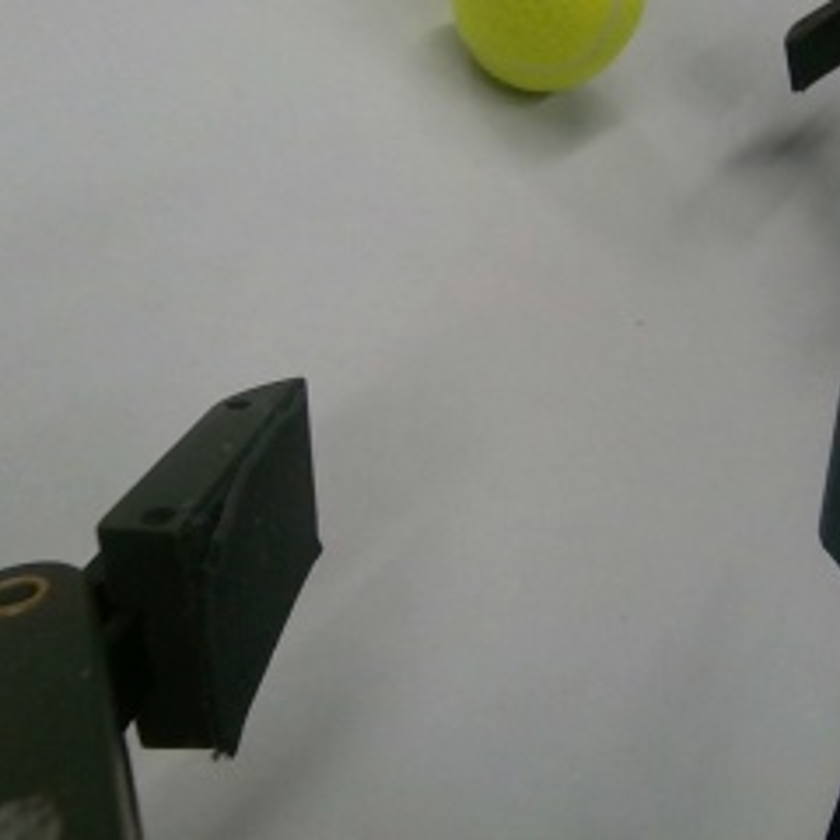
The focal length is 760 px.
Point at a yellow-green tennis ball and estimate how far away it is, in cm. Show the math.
Position in the image: (540, 43)
Edges: (467, 45), (624, 45)
Span in pixels = 624 - 467 = 157 px
True span ≈ 5.2 cm
Depth = focal length * true span / span in pixels = 760 * 5.2 / 157 = 25.2 cm
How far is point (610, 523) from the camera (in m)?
0.201
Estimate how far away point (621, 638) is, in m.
0.185
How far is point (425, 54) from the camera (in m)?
0.269
